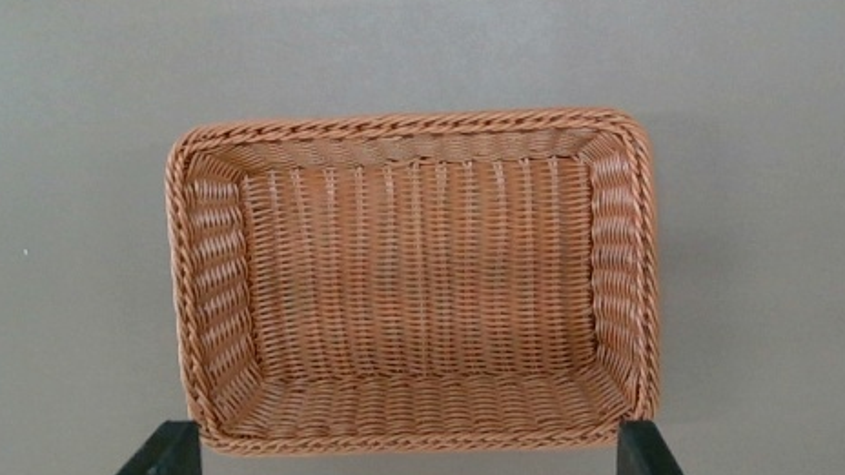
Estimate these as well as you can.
- side offset from the jaws to the brown basket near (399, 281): left: 34 millimeters
- fingers to the brown basket forward along the gripper's pointing direction: 389 millimeters
